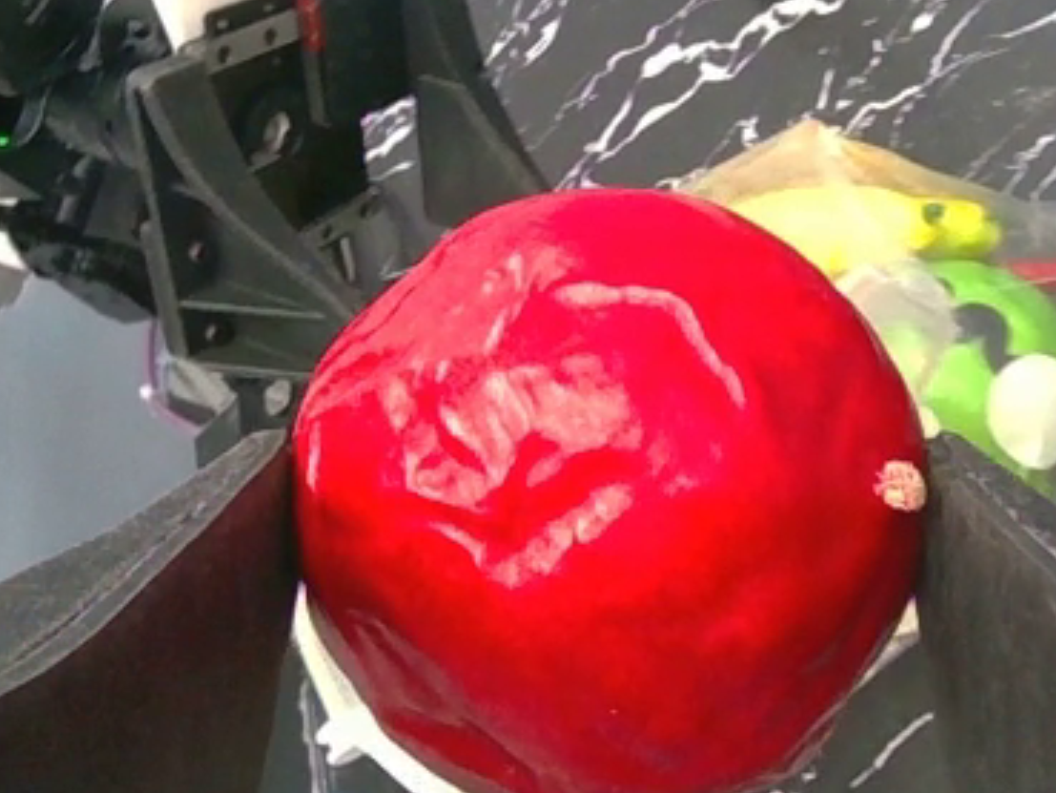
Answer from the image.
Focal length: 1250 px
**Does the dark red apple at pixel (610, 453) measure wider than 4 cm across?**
yes

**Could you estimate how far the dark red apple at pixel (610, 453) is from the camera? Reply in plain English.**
The distance between the lens and the dark red apple at pixel (610, 453) is 11.7 cm.

